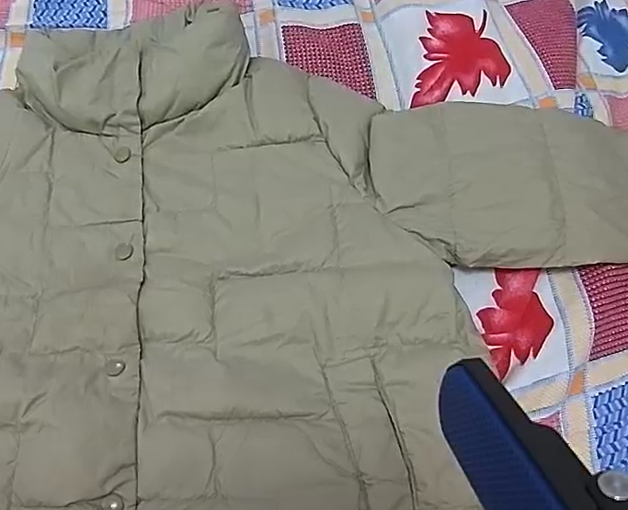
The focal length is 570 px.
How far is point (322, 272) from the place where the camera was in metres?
0.438

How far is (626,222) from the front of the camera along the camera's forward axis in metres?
0.463

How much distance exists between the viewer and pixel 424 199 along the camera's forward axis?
467 mm

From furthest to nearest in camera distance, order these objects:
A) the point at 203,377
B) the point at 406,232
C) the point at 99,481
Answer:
the point at 406,232 > the point at 203,377 > the point at 99,481

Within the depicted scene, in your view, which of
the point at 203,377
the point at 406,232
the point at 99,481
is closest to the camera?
the point at 99,481

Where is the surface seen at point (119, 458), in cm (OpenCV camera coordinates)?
(-12.6, 14.2, 35.2)

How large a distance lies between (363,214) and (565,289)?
18.9 cm

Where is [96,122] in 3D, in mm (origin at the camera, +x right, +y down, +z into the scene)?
(-200, -122, 485)

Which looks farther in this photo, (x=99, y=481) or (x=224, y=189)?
(x=224, y=189)

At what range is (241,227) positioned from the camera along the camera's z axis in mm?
458

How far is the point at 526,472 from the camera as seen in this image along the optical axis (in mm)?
83

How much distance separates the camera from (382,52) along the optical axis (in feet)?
1.911

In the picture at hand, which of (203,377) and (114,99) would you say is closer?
(203,377)

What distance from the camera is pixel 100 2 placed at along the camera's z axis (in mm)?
586

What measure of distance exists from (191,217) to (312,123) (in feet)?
0.454

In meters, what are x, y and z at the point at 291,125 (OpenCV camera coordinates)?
(-0.019, -0.115, 0.495)

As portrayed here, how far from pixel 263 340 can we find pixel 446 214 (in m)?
0.182

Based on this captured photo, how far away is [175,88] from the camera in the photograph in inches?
19.24

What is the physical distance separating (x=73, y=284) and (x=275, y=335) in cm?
16.6

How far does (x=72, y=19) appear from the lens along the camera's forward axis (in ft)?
1.879

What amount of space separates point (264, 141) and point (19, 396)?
0.969ft

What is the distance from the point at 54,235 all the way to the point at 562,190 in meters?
0.443
